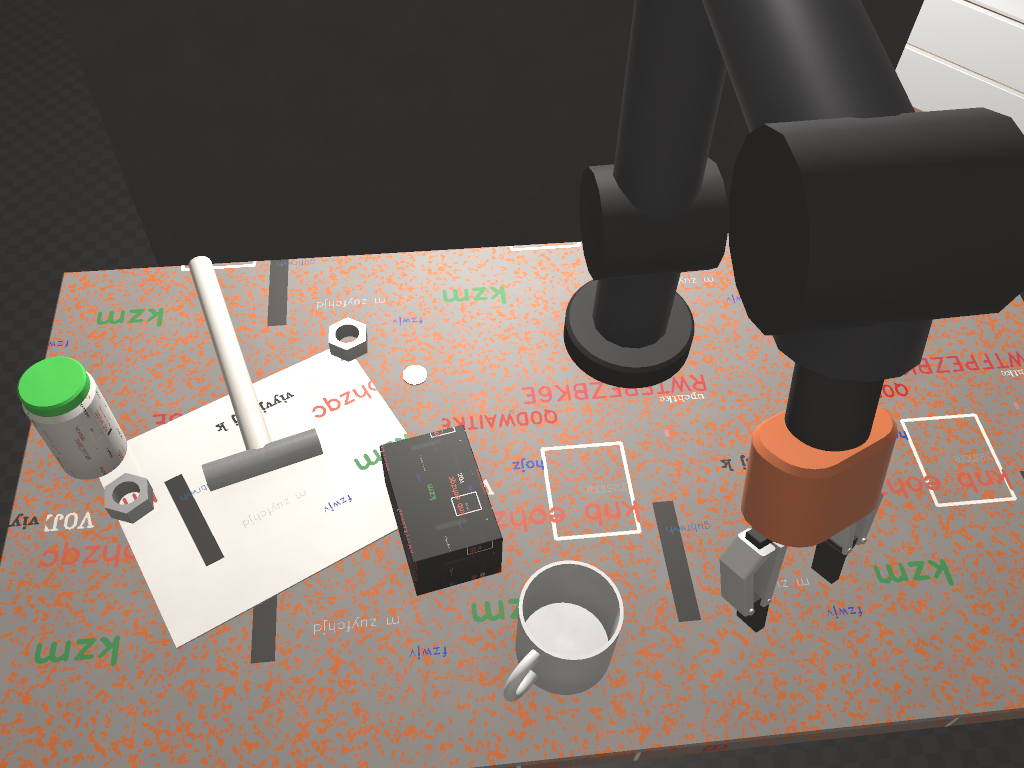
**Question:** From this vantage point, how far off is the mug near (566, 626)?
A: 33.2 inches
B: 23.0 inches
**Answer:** A

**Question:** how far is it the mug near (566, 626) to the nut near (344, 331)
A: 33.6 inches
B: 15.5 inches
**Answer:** B

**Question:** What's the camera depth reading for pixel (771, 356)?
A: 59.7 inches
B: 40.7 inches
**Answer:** B

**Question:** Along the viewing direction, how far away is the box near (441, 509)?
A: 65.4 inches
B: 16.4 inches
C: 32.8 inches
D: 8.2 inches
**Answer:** C

